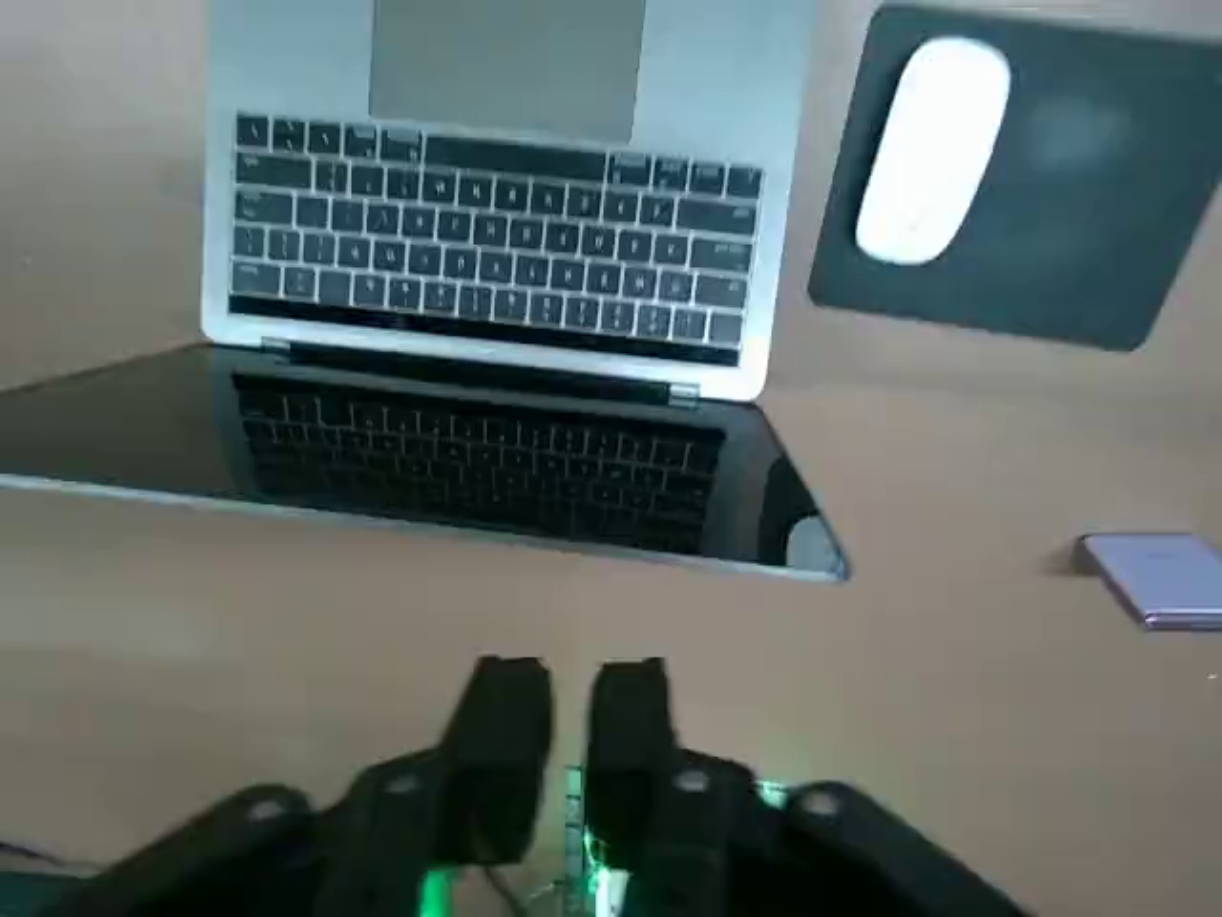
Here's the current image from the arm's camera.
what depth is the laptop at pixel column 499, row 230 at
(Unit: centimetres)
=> 39.1 cm
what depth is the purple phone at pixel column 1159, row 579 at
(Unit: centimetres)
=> 47.6 cm
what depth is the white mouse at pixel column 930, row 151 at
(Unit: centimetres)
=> 39.9 cm
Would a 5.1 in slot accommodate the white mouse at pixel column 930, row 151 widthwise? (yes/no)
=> Yes
